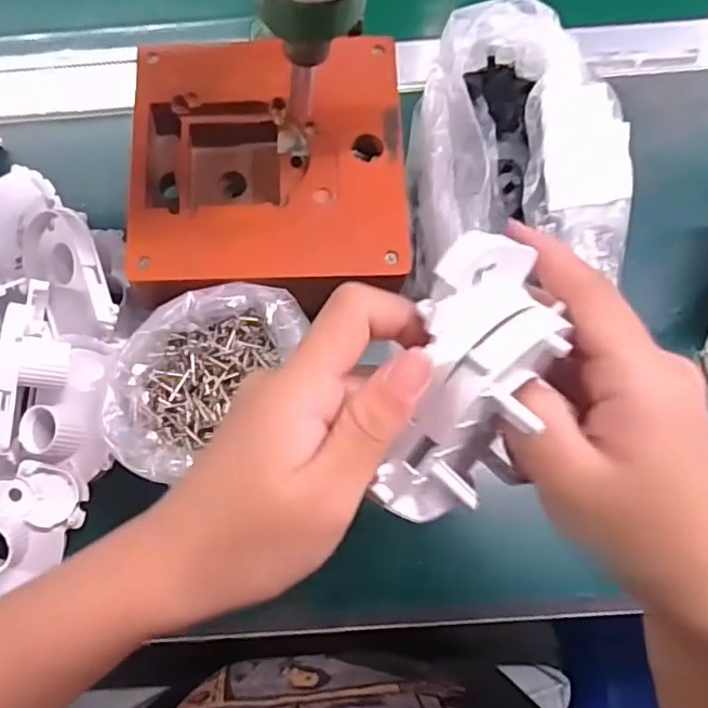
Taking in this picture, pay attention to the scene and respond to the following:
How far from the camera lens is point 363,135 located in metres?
0.369

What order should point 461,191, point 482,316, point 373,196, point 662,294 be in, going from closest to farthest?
point 482,316, point 373,196, point 461,191, point 662,294

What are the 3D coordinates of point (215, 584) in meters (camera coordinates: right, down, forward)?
(-0.044, 0.072, 0.188)

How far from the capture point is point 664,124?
49.0 cm

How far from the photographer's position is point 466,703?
0.344m

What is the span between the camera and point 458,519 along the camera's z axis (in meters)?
0.368

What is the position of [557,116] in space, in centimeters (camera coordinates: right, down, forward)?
(12.0, -14.5, 43.3)

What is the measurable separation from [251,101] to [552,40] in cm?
20.0

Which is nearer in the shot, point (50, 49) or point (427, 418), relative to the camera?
point (427, 418)

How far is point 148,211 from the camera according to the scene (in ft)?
1.115

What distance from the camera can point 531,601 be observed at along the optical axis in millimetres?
350

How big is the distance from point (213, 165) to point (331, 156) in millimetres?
78

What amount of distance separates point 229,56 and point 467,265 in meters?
0.259

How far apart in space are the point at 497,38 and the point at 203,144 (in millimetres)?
199

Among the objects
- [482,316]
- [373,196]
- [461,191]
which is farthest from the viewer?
[461,191]

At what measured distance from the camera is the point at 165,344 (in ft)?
1.052

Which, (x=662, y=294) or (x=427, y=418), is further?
(x=662, y=294)

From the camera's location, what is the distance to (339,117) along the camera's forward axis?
0.367 meters

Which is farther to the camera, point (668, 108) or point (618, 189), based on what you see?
point (668, 108)

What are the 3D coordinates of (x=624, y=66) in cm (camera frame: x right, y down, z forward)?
(17.9, -19.5, 49.2)

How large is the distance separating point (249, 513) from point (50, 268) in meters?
0.258

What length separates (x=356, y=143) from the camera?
14.75 inches
